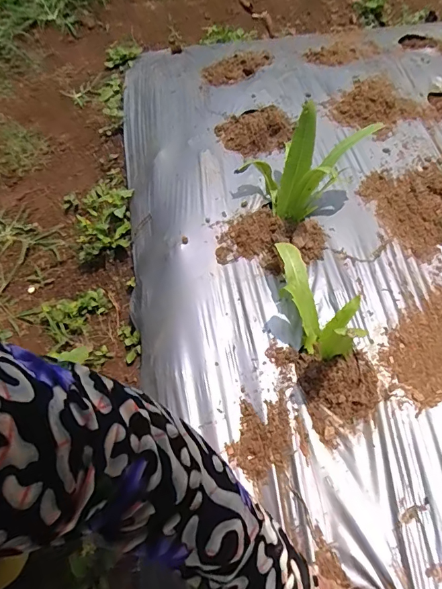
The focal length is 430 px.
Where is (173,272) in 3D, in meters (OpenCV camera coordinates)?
(-0.064, -0.030, 0.575)

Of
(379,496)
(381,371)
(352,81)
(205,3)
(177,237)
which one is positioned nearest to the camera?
(379,496)

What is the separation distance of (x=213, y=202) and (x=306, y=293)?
210 millimetres

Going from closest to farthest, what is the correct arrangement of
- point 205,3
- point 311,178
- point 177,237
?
point 311,178 < point 177,237 < point 205,3

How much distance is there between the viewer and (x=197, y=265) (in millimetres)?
565

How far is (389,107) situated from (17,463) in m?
0.730

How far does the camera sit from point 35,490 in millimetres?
192

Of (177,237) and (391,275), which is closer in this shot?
(391,275)

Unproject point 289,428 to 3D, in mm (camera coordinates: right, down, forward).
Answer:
(71, 140, 447)

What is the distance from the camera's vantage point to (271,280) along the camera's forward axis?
0.536 metres

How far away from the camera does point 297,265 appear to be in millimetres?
491

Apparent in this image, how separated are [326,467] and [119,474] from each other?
0.266 m

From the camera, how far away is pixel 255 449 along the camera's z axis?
440mm

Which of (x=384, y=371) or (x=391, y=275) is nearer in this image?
(x=384, y=371)

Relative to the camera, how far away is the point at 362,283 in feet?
1.714

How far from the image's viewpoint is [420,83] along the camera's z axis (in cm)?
73.8

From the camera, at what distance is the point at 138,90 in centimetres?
94.5

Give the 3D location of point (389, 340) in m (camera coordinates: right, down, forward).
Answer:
(0.189, 0.052, 0.480)

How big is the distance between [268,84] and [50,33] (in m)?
0.751

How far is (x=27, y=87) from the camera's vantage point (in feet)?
3.408

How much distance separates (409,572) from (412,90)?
0.703m

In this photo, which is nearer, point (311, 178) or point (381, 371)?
point (381, 371)

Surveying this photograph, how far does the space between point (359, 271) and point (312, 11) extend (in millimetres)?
1031
